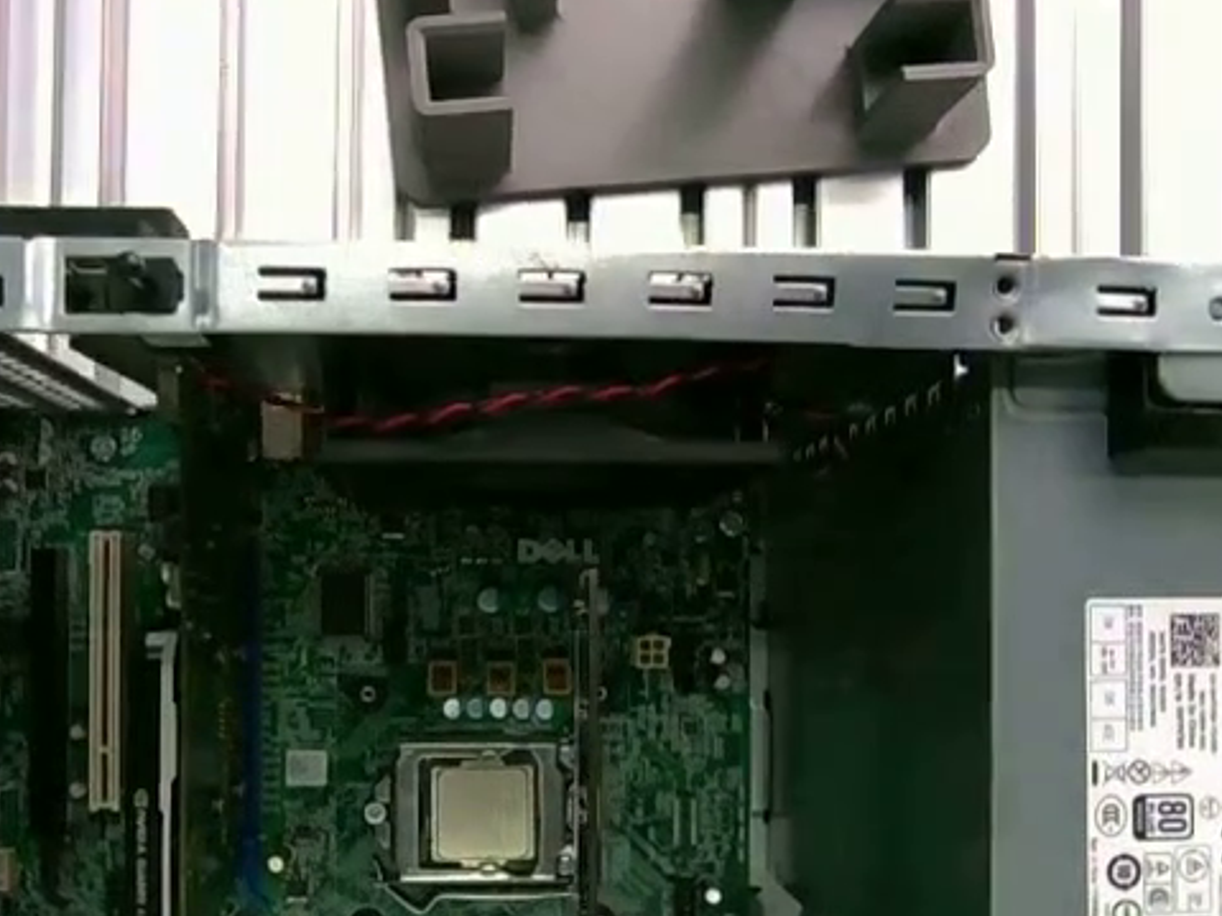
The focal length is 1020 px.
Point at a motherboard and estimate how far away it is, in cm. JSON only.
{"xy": [292, 705], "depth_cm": 32.6}
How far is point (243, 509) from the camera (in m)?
0.31
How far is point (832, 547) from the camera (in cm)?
28.0
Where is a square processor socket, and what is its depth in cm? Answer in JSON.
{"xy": [480, 815], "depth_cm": 32.3}
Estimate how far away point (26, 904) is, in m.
0.32
